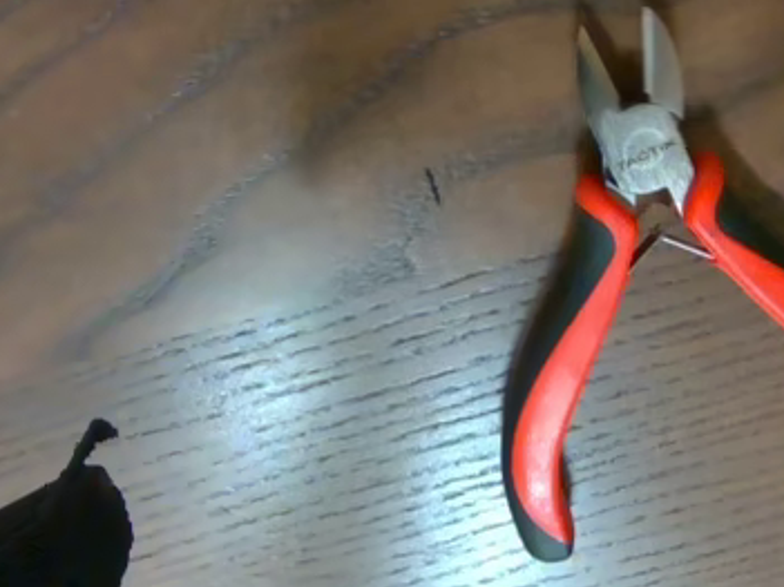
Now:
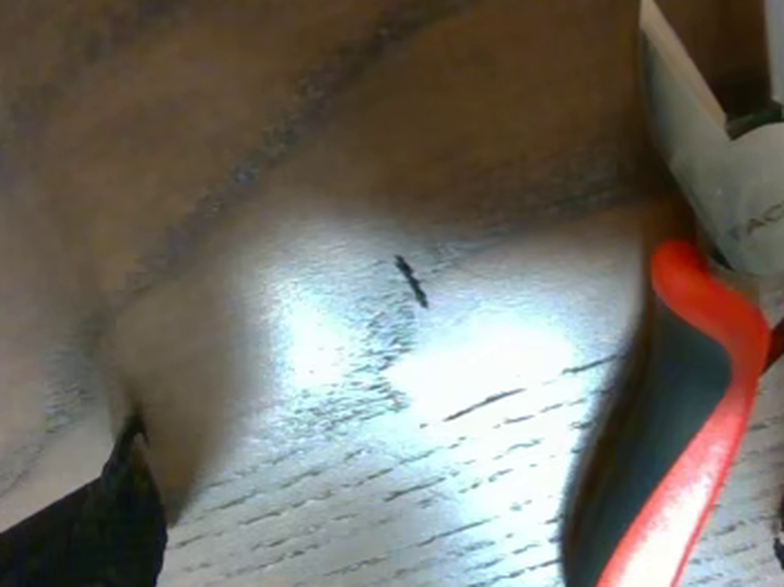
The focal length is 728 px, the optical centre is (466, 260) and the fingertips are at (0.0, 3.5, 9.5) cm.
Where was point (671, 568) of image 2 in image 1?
[571, 393]
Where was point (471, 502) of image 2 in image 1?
[448, 354]
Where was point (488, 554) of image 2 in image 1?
[454, 398]
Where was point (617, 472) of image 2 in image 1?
[545, 330]
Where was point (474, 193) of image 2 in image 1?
[479, 135]
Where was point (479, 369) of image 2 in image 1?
[465, 253]
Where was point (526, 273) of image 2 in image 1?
[503, 190]
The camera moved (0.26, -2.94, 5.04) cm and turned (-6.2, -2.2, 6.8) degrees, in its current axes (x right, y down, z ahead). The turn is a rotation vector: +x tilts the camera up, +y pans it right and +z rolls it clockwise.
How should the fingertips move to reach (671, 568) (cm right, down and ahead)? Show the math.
Match in image 1: (571, 393)
Lens distortion: small
Without the rotation = (571, 393) rotated by (6.2, 2.2, -6.8) degrees = (608, 299)
Shift in y = 299 - 568 = -269 px
Pixels from centre = 299 - 260 = 39 px
Depth = (focal length * move down - pixels from centre * move ahead) / shift = (728 * (-2.94) - 39 * 5.04) / (-269) = (-2140.32 - 196.56) / (-269) = -2336.88 / (-269) = 8.7 cm
Right of the camera = (x - centre x) * depth / focal length = (671 - 466) * 8.7 / 728 = 2.4 cm
Down from the camera = (y - centre y) * depth / focal length = (568 - 260) * 8.7 / 728 = 3.7 cm
Offset = (right, down, depth) - fingertips = (2.4, 3.7, 8.7) - (0.0, 3.5, 9.5) = (2.4, 0.2, -0.8) cm
If I closed now, would that point be between the fingertips? maybe
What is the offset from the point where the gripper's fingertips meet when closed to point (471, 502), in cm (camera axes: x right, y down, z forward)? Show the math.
Match in image 1: (448, 354)
Lens distortion: small
Without the rotation = (448, 354) rotated by (6.2, 2.2, -6.8) degrees = (482, 275)
Shift in y = 275 - 502 = -227 px
Pixels from centre = 275 - 260 = 15 px
Depth = (focal length * move down - pixels from centre * move ahead) / shift = (728 * (-2.94) - 15 * 5.04) / (-227) = (-2140.32 - 75.6) / (-227) = -2215.92 / (-227) = 9.8 cm
Right of the camera = (x - centre x) * depth / focal length = (471 - 466) * 9.8 / 728 = 0.1 cm
Down from the camera = (y - centre y) * depth / focal length = (502 - 260) * 9.8 / 728 = 3.3 cm
Offset = (right, down, depth) - fingertips = (0.1, 3.3, 9.8) - (0.0, 3.5, 9.5) = (0.1, -0.2, 0.3) cm
If I closed now, would that point be between the fingertips? yes
